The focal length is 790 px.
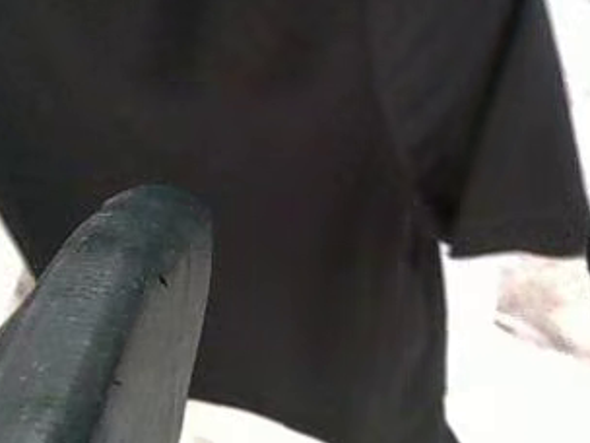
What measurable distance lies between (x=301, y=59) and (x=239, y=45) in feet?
0.10

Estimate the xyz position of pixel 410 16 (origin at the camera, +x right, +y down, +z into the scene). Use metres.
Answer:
(0.049, -0.087, 0.328)

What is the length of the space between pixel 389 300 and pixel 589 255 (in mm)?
382

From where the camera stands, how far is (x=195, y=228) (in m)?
0.09

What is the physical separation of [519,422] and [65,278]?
2.905 ft

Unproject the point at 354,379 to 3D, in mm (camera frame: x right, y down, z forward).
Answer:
(43, 113, 570)

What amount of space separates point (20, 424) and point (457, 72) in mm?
305

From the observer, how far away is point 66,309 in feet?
0.22

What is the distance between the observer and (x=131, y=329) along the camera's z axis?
6.7cm

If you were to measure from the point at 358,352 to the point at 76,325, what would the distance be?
0.48 metres

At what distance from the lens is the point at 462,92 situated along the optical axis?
0.34 metres

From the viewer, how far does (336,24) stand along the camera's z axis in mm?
345

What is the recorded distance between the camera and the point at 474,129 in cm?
35.5

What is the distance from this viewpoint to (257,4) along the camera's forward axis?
0.36 m

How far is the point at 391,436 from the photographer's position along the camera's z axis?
2.102 ft

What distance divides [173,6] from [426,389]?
337 mm

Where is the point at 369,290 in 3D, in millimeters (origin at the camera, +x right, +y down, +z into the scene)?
(46, 42, 481)

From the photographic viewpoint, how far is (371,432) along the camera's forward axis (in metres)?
0.64
